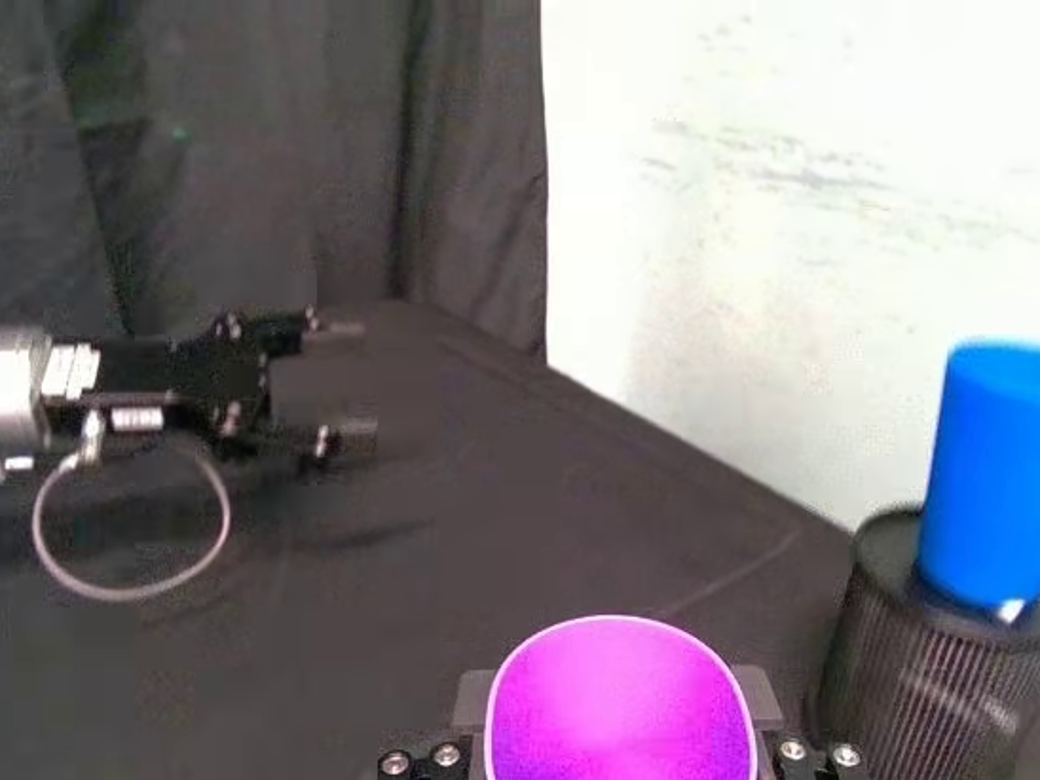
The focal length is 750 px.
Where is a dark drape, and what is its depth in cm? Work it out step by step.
Position in the image: (287, 152)
Endpoints: (76, 176), (545, 176)
Size in the image = 545 - 76 = 469 px
Actual size ≈ 48.2 cm
Distance = focal length * actual size / size in the image = 750 * 48.2 / 469 = 77.1 cm
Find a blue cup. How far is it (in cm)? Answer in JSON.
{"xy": [1039, 426], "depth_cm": 22.8}
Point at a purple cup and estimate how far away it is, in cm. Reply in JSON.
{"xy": [621, 748], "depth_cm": 16.8}
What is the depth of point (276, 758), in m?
0.313
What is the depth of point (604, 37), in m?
0.935
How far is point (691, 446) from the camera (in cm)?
57.7
